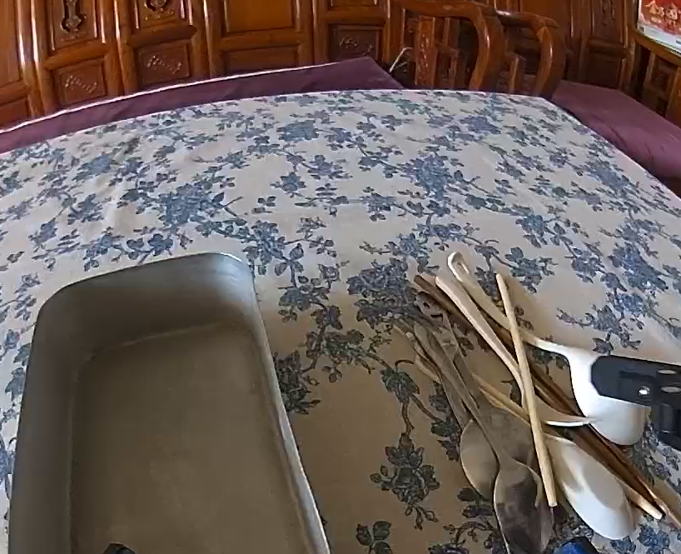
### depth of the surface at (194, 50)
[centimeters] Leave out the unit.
118.2

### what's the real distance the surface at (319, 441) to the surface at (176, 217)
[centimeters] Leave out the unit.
25.9

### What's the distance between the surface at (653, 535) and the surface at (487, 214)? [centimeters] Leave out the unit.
29.9

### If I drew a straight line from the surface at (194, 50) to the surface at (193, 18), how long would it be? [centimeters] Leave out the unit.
8.7

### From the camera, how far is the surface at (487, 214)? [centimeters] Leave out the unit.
43.7

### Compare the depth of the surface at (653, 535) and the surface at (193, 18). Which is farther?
surface at (193, 18)

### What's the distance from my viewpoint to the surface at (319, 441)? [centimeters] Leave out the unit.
24.8

